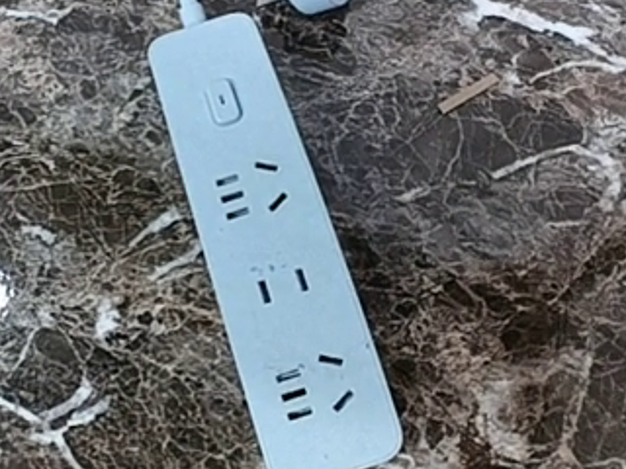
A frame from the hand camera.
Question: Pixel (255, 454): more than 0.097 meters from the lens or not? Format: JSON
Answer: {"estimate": true}

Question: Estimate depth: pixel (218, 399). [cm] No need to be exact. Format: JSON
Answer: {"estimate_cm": 24}

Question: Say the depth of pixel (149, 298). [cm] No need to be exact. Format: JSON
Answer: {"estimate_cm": 25}

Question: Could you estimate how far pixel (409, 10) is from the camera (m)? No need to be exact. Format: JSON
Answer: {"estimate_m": 0.28}

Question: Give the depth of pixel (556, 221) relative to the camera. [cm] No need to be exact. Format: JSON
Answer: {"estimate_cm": 26}

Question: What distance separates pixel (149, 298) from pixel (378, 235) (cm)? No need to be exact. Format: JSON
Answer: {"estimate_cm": 9}

